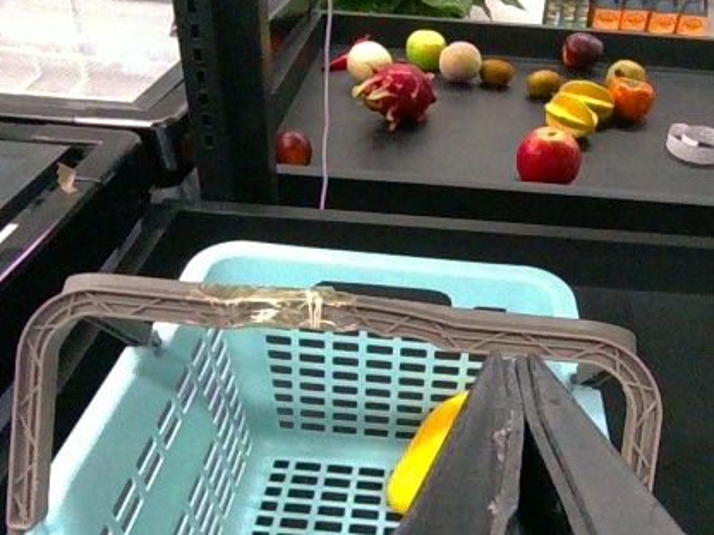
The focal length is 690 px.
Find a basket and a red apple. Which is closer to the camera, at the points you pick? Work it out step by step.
Basket: at (218, 518), depth ≈ 51.6 cm
Red apple: at (550, 155), depth ≈ 101.3 cm
Compare the depths: 51.6 < 101.3
Closer to the camera: basket
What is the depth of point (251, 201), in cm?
85.8
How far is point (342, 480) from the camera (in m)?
0.588
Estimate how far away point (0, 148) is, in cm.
73.6
